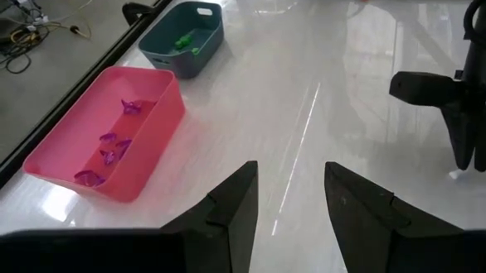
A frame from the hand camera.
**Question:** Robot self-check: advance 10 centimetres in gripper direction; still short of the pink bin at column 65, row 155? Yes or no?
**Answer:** Yes.

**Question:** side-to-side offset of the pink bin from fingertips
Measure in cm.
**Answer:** 28.1 centimetres left, approximately.

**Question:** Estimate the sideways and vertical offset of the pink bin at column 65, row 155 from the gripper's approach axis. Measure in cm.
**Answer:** Move the gripper 28.1 centimetres left and 10.2 centimetres down.

